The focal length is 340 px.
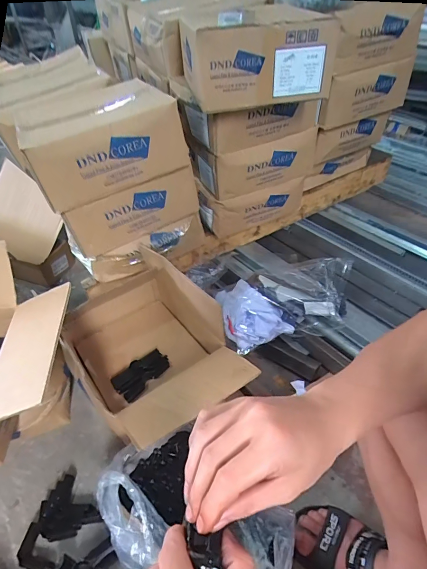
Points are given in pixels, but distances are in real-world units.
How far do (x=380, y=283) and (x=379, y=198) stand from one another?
58.0 cm

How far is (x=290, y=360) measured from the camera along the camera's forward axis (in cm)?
84.4

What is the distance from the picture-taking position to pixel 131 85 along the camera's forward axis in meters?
0.783

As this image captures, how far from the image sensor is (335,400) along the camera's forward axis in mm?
308

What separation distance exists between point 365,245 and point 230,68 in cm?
71.2

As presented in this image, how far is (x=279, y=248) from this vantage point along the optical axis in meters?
1.119

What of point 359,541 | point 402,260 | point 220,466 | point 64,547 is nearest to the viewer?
point 220,466

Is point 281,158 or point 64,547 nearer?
point 64,547

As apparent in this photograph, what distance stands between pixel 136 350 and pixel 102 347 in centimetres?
8.7

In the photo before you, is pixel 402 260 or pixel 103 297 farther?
pixel 402 260

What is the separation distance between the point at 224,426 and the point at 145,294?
28.47 inches

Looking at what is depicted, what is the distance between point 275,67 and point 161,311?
2.120 feet

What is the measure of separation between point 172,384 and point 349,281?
0.619 metres

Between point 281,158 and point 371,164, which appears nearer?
point 281,158

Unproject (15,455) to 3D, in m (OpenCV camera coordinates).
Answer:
(-0.430, 0.372, 0.745)

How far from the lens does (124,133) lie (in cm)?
65.3

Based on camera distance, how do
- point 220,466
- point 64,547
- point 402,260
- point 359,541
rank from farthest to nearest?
point 402,260
point 64,547
point 359,541
point 220,466

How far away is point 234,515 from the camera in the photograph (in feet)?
0.846

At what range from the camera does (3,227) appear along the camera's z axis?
1.107m

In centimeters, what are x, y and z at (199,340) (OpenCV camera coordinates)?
(-3.7, 14.5, 88.2)

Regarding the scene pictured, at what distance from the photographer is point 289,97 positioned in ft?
2.316

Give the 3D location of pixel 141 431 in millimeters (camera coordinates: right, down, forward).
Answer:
(-122, 248, 580)

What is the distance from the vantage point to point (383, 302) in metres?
0.971
